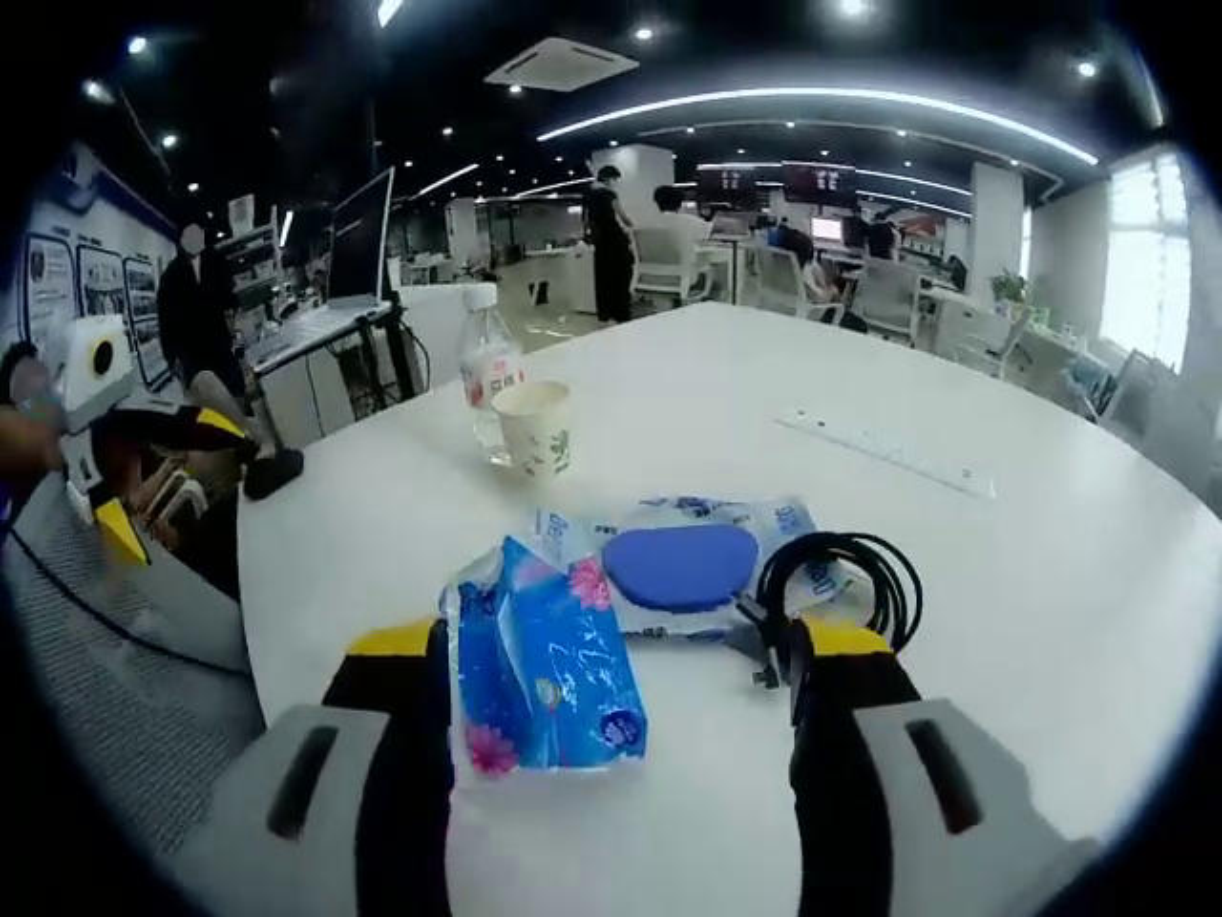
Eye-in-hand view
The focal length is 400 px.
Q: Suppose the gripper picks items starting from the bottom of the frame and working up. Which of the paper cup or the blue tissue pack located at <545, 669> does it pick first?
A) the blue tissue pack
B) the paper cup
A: A
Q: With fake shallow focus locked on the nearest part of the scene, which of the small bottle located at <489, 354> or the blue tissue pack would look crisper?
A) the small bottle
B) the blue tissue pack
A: B
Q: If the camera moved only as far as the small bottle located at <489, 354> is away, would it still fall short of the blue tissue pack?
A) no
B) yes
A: A
